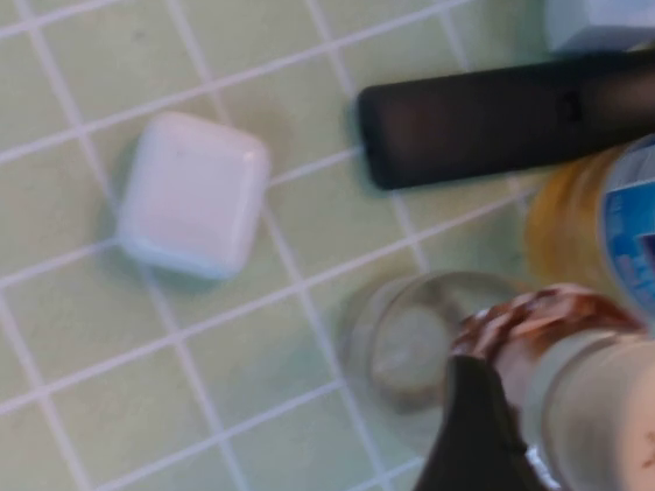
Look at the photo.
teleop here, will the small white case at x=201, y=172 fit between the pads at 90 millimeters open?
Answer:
Yes
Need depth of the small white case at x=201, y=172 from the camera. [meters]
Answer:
Around 0.235 meters
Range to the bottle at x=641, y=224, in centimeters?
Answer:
Around 19.6 centimeters
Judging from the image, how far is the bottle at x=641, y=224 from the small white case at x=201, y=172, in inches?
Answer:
Around 5.5 inches
